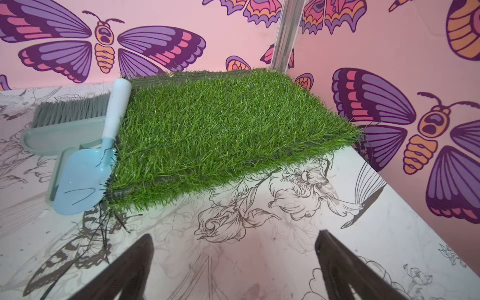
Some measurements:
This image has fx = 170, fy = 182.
(1) Is the target, the small blue trowel at (87, 170), left or right of where the fingers are?
Solution: left
(2) From the fingertips, how far forward (along the gripper axis) is the small blue trowel at (87, 170), in metres? Digits only.
Solution: 0.104
